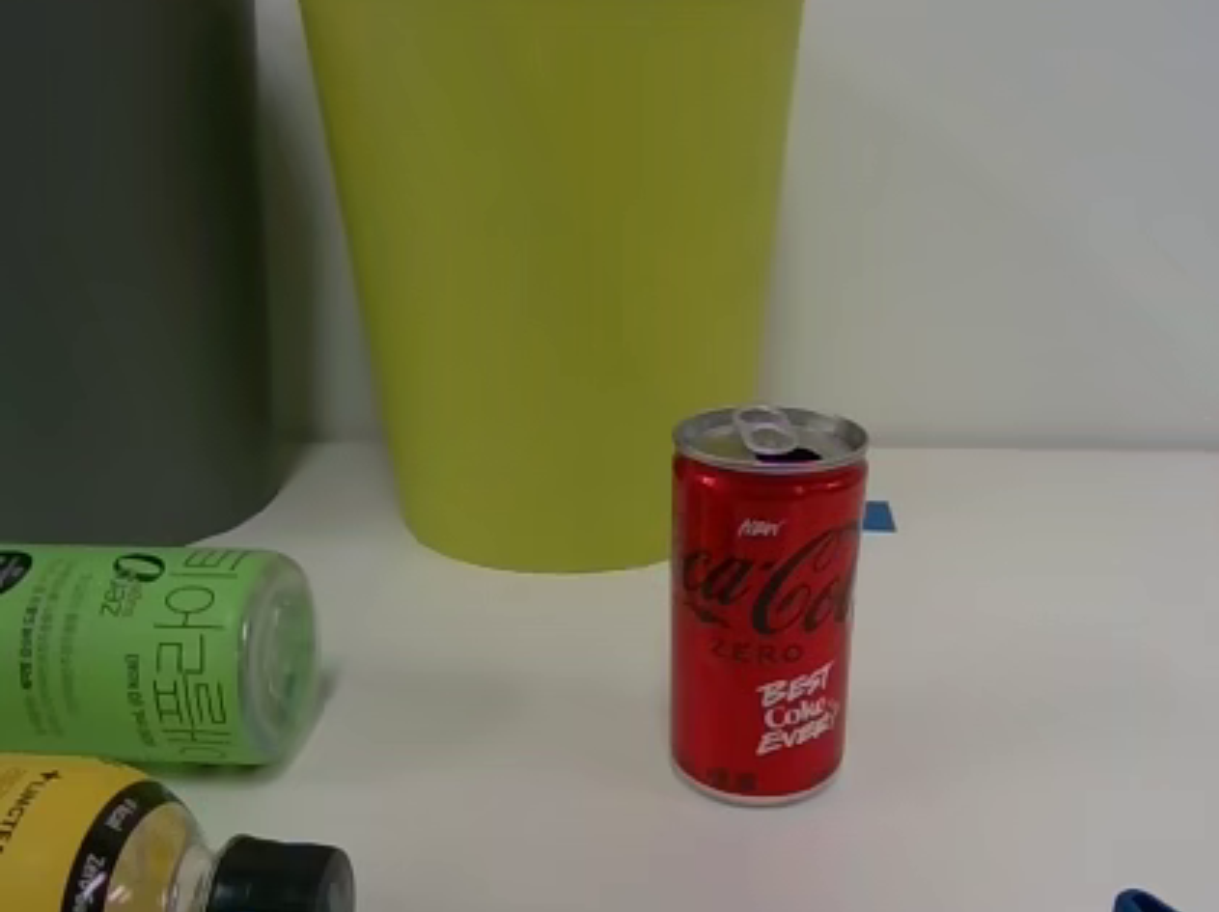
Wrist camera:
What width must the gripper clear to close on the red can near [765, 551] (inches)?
Roughly 1.9 inches
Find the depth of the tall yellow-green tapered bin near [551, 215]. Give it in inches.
Roughly 15.7 inches
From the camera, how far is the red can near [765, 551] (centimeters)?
Roughly 28.7 centimeters
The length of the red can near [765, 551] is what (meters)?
Roughly 0.110 meters
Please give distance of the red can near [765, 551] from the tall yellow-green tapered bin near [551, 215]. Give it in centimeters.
Roughly 17.9 centimeters
